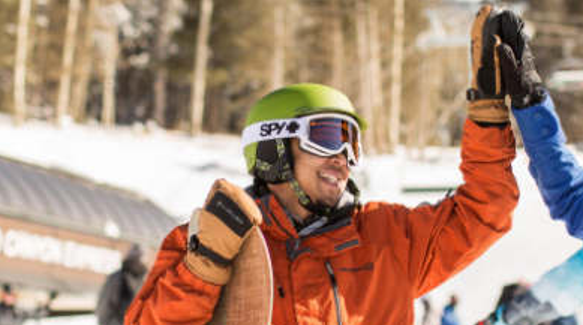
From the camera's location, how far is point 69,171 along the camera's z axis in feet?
84.8

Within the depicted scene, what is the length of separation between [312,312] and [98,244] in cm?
2128

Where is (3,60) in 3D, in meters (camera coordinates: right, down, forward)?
(-12.25, -4.31, 41.19)

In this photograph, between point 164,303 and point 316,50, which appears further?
point 316,50

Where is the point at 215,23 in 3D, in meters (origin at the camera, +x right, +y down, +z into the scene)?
(-3.38, -6.15, 42.82)

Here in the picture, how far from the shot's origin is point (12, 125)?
3252cm

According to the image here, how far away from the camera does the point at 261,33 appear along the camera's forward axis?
148 feet

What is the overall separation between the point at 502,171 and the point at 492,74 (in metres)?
0.24

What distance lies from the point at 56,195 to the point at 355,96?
24186 millimetres

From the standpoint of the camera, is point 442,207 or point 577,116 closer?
point 442,207

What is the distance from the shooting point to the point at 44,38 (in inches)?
1745

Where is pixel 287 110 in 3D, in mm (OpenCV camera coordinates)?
(-12, -136, 2505)

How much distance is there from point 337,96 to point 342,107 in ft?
0.14

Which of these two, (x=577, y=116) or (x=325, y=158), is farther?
(x=577, y=116)

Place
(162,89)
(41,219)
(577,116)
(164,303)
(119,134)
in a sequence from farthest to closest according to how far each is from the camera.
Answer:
(162,89)
(577,116)
(119,134)
(41,219)
(164,303)

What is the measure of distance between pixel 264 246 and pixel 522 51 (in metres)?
0.81

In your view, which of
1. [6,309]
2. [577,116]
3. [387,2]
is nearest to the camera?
[6,309]

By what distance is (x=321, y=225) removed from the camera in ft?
7.68

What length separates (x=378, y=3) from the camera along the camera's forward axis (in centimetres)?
3983

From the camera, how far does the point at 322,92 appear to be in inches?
100

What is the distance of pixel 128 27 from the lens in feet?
212

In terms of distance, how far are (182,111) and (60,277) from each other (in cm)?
4284

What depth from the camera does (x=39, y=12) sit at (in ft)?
148
